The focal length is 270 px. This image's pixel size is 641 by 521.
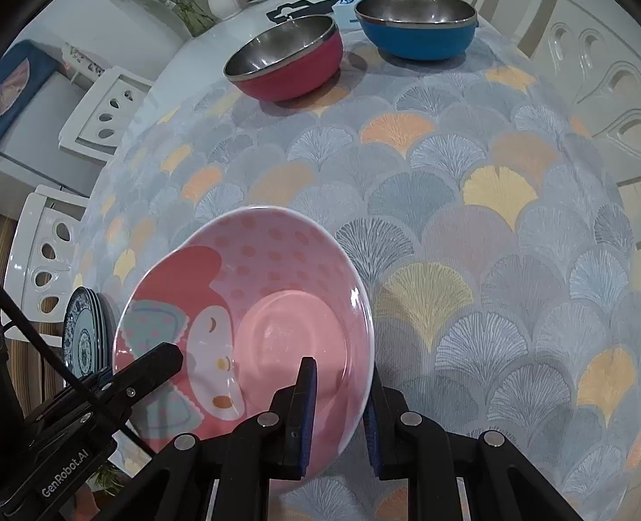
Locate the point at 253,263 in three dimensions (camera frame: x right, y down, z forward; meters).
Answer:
(-0.039, 0.001, 0.156)

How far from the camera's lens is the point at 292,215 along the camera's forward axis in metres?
0.120

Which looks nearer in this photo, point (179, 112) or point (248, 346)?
point (248, 346)

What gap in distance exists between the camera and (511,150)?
0.153 m

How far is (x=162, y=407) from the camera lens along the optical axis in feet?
0.397

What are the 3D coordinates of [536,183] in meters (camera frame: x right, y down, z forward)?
(0.147, -0.060, 0.140)

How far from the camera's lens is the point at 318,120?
0.738 feet

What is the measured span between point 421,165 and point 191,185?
0.227 meters

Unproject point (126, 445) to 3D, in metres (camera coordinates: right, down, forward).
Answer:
(-0.237, 0.206, 0.205)

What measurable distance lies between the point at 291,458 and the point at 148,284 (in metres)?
0.129

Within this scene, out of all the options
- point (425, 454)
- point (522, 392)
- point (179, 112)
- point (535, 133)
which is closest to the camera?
point (425, 454)

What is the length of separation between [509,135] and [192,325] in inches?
10.43

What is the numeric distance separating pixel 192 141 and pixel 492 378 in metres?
0.380

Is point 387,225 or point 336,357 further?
point 387,225

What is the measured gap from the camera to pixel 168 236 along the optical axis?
0.826 feet

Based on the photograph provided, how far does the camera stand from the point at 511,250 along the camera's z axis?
13.7 centimetres

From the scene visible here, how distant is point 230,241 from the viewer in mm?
145

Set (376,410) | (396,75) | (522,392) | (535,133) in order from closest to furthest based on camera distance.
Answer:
(376,410) → (522,392) → (535,133) → (396,75)

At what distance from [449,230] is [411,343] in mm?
73

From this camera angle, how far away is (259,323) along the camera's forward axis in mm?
172

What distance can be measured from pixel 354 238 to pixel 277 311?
0.068 meters

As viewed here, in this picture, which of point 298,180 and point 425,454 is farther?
point 298,180

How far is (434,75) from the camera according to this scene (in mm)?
200
